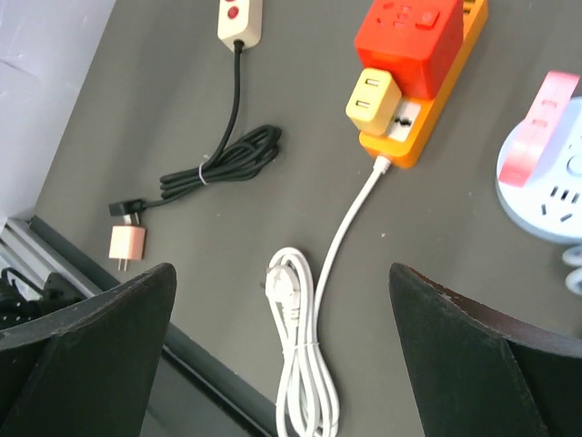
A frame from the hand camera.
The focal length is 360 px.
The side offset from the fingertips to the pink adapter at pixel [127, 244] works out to 20.5 cm to the left.
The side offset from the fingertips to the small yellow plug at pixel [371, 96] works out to 6.6 cm to the right.
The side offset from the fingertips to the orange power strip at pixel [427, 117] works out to 11.9 cm to the right.
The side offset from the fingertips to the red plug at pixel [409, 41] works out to 8.7 cm to the right.
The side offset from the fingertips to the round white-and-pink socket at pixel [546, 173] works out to 18.2 cm to the right.
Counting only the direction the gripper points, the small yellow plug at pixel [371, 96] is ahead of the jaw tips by 16.7 cm.
